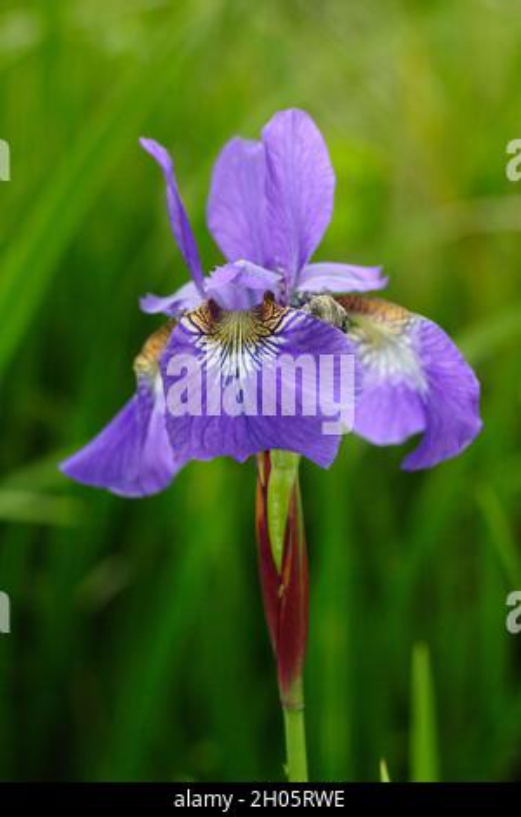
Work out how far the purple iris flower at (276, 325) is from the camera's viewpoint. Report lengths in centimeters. Approx. 32 cm.
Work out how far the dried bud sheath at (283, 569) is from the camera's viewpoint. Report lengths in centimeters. Approx. 32 cm.
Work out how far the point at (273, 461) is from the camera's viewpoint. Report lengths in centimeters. Approx. 32 cm.
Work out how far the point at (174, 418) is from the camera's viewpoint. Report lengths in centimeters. Approx. 31 cm.
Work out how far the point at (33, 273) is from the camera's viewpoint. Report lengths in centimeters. Approx. 44 cm.
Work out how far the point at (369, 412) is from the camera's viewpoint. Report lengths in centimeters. Approx. 35 cm.
